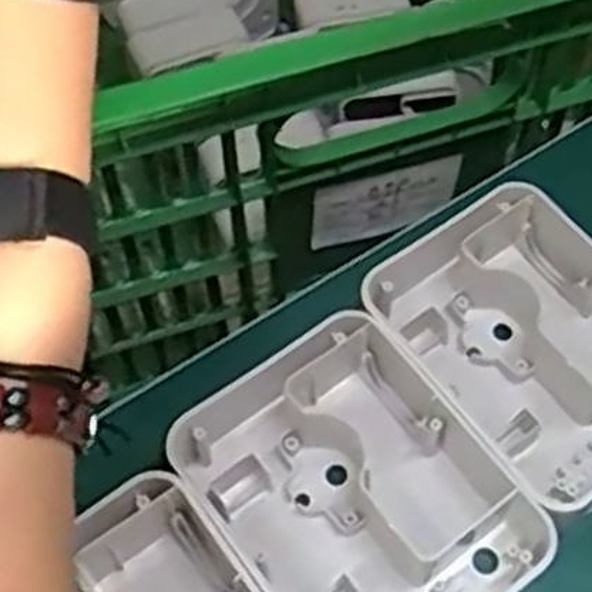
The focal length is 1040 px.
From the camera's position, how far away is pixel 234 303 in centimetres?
62.8

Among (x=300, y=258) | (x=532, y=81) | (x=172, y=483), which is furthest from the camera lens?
(x=300, y=258)

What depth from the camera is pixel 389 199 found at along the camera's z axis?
0.584 metres

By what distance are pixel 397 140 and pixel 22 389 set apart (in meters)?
0.295

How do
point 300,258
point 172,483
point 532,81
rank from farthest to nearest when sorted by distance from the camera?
1. point 300,258
2. point 532,81
3. point 172,483

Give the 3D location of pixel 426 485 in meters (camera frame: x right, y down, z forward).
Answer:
(0.053, 0.077, 0.423)

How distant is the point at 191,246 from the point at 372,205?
10.3 centimetres

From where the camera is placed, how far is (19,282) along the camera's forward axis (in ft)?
0.988

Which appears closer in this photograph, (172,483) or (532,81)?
(172,483)

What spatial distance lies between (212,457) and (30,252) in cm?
15.4

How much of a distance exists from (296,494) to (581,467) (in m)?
0.116

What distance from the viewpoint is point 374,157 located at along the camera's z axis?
54.1 cm

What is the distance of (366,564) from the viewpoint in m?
0.410

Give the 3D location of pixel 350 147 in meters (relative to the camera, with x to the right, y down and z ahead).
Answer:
(0.028, -0.077, 0.530)

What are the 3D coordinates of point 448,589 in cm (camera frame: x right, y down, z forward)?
(5.9, 11.2, 40.3)

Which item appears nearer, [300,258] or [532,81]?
[532,81]

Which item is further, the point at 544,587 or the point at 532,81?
the point at 532,81

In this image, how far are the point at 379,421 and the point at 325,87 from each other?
6.32 inches

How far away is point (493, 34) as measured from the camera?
0.475 metres

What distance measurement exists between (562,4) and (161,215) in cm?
22.5

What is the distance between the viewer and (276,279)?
626 millimetres

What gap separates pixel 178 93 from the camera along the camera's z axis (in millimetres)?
464

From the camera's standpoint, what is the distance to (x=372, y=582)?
407 mm
